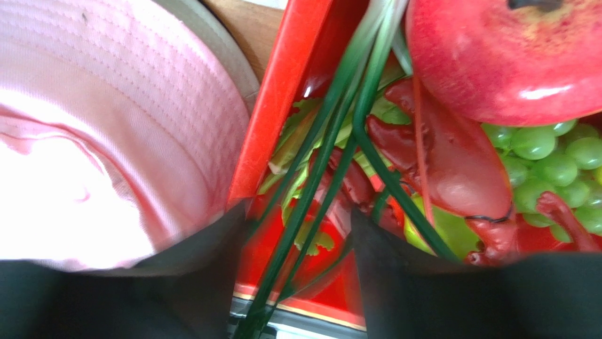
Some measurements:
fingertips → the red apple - 3.9 in.
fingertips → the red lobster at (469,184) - 3.4 in.
